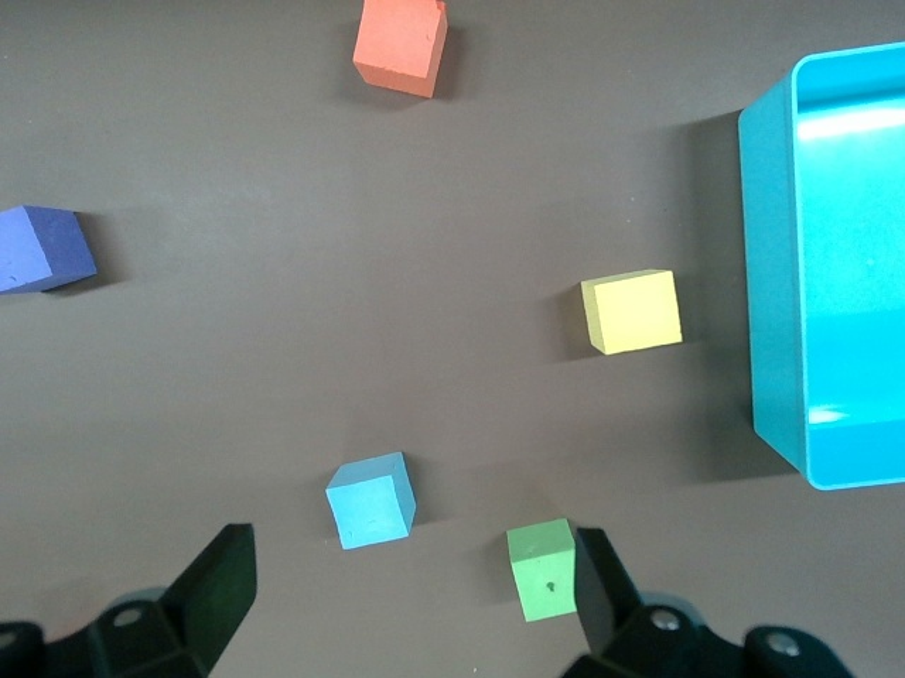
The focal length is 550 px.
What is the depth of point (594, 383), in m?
0.517
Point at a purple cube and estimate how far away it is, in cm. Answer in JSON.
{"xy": [45, 254], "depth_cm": 45.7}
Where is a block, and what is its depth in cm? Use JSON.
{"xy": [369, 493], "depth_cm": 47.4}
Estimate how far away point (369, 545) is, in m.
0.551
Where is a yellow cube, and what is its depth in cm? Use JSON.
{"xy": [629, 307], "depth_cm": 44.4}
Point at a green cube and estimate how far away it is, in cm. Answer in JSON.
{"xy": [542, 550], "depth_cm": 49.6}
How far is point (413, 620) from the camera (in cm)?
56.2
